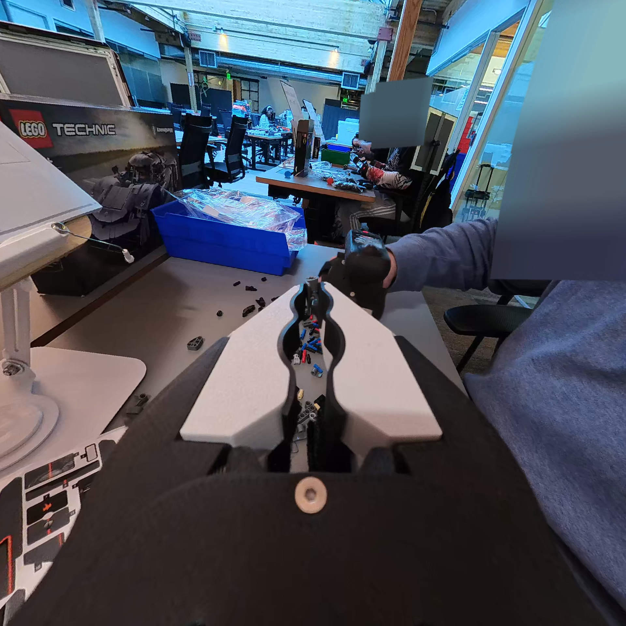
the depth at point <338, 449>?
roughly 28.1 cm
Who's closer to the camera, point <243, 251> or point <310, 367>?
point <310, 367>
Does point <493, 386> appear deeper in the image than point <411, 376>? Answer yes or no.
yes
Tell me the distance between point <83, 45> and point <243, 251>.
roughly 61.3 cm
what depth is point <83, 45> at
roughly 60.0 cm
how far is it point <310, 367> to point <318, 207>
roughly 161.2 cm
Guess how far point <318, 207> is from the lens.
roughly 178.1 cm
